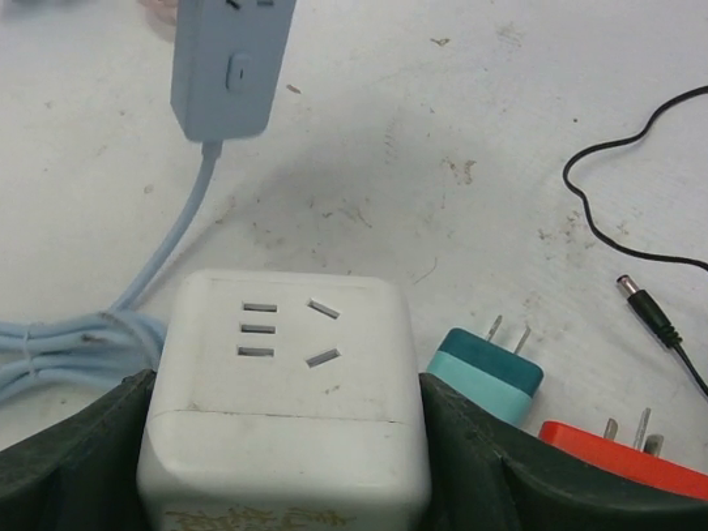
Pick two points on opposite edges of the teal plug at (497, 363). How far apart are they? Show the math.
Actual size ≈ 3.9 cm
Edges: (448, 334), (537, 387)
Size in the image = √((537 - 448)² + (387 - 334)²) = 104 px
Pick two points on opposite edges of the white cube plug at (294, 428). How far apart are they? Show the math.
Actual size ≈ 5.4 cm
Edges: (146, 422), (424, 434)
Size in the image = √((424 - 146)² + (434 - 422)²) = 278 px
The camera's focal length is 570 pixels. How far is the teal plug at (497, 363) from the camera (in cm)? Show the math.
Distance from the camera = focal length × actual size / size in the image = 570 × 3.9 / 104 = 21.4 cm
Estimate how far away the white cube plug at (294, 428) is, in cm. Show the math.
Distance from the camera = focal length × actual size / size in the image = 570 × 5.4 / 278 = 11.1 cm
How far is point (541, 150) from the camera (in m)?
0.287
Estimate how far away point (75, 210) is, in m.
0.366
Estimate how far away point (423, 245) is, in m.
0.284
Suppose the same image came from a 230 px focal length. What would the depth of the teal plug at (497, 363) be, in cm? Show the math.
Distance from the camera = focal length × actual size / size in the image = 230 × 3.9 / 104 = 8.6 cm
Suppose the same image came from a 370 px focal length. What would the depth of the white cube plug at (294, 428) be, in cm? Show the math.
Distance from the camera = focal length × actual size / size in the image = 370 × 5.4 / 278 = 7.2 cm
